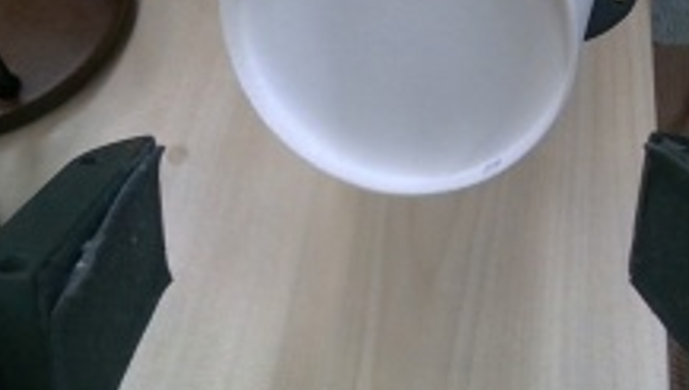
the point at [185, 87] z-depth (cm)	21.5
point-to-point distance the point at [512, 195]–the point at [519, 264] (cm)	2.2
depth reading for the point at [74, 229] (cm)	7.5
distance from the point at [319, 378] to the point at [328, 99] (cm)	10.0
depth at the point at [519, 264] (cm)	20.5
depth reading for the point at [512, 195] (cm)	21.4
